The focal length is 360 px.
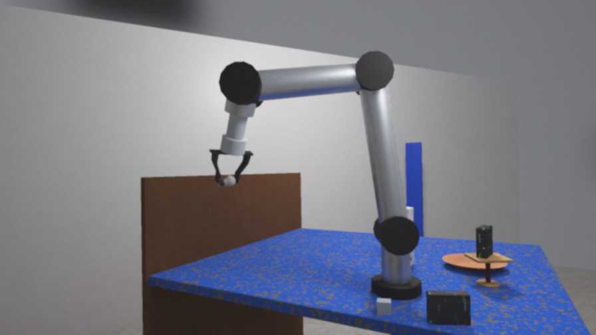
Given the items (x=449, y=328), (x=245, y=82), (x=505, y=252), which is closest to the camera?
(x=449, y=328)

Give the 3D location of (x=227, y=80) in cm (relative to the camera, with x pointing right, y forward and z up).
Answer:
(-17.5, 88.7, 21.6)

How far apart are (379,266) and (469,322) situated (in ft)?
1.632

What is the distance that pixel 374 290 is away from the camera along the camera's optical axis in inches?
38.64

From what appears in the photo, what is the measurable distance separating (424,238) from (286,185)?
0.765 metres

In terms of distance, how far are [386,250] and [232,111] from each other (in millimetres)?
556

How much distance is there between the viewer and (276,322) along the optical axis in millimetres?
1882

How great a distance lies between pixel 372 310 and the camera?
34.56 inches

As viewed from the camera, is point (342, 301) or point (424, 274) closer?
point (342, 301)

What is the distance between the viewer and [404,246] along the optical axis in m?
0.948

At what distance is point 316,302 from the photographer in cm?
93.7

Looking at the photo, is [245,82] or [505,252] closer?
[245,82]

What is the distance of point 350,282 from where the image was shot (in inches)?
42.97

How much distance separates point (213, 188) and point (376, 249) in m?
0.733

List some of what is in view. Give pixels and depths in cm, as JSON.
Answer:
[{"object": "box", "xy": [448, 308], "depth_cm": 78.6}, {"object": "block", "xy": [384, 306], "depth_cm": 85.0}, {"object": "plate", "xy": [469, 263], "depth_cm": 127.2}]

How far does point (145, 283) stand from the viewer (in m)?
1.190

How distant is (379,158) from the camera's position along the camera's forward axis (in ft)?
3.195

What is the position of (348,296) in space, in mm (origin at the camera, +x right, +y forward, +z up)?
(137, 977, -350)
